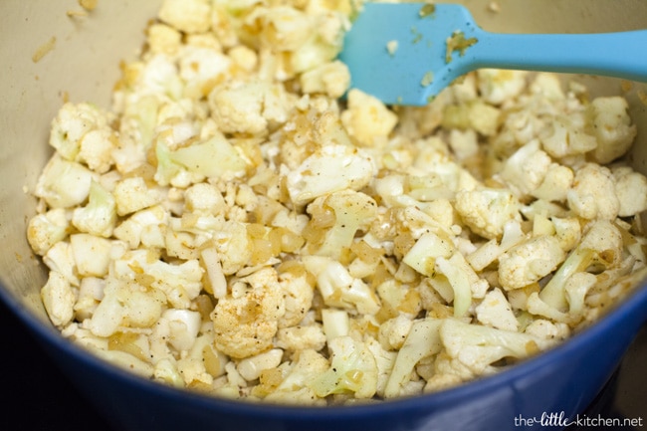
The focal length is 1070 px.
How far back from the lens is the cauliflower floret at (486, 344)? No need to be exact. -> It's 37 cm away.
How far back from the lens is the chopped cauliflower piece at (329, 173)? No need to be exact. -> It's 43 cm away.
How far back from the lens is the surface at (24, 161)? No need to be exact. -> It's 43 cm away.
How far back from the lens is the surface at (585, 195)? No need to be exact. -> It's 43 cm away.
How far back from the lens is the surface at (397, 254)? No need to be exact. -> It's 43 cm away.
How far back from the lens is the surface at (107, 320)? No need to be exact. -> It's 40 cm away.
